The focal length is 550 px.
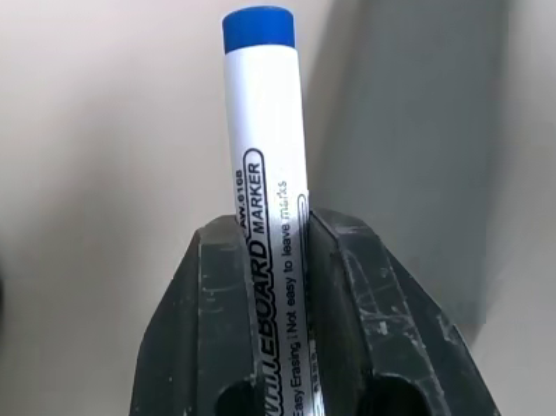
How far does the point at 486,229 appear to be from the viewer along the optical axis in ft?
0.533

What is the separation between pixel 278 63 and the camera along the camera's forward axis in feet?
0.303

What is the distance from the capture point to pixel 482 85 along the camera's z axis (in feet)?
0.581

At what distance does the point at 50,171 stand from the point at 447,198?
11.5 centimetres

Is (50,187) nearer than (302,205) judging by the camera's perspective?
No

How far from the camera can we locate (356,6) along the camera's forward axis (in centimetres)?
18.3

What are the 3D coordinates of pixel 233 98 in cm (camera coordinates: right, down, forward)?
(-0.8, -1.9, 9.4)

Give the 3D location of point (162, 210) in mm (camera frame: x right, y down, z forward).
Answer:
(-33, 1, 157)

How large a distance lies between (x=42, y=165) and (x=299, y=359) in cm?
10.2

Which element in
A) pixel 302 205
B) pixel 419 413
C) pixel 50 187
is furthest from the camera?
pixel 50 187

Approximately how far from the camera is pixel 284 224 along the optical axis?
9.3cm

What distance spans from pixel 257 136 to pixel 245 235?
0.055 ft

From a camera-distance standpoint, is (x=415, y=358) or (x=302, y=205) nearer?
(x=415, y=358)

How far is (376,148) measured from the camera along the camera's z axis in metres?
0.166

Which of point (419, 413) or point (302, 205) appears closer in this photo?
point (419, 413)

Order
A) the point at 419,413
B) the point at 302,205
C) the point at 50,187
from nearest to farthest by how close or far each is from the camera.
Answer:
the point at 419,413 → the point at 302,205 → the point at 50,187

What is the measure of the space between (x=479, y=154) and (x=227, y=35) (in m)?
0.103

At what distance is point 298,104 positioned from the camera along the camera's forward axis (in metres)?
0.096

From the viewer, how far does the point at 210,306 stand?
0.068 meters

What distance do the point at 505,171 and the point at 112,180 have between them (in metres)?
0.115

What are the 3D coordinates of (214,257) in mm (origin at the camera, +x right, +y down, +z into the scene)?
(-9, 7, 78)

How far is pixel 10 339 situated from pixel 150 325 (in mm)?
93

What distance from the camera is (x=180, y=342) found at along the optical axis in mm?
65
